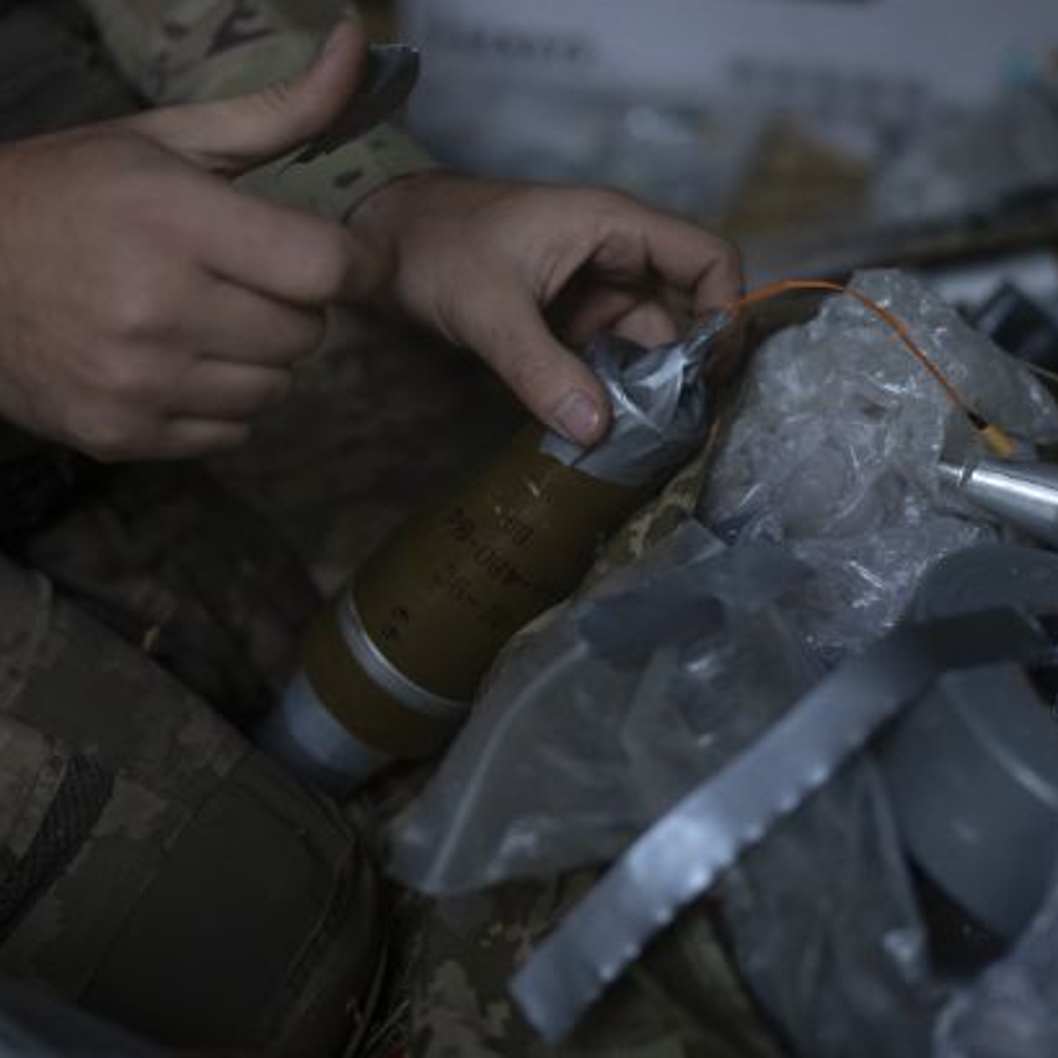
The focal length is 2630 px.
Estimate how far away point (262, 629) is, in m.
1.099
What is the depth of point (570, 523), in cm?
92.0
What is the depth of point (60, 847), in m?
0.920
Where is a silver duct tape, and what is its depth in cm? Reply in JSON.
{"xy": [748, 805], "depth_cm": 76.2}
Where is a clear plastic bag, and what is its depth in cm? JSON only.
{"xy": [572, 723], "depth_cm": 82.7}
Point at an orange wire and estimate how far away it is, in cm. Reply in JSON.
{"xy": [898, 332], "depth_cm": 95.2}
